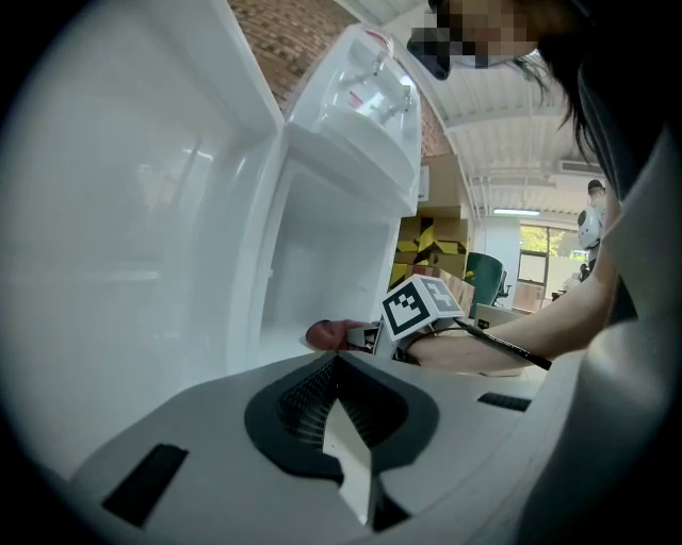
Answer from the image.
sensor-to-spot at (270, 209) distance: 16.1 centimeters
camera distance the spot at (368, 245) minus the spot at (217, 167): 25.4 centimeters
the spot at (460, 261) z distance from camera: 52.6 centimeters
direct distance the spot at (443, 165)–the spot at (270, 209): 65.3 centimeters
deeper object, the spot at (230, 177) vs the spot at (441, 246): the spot at (441, 246)
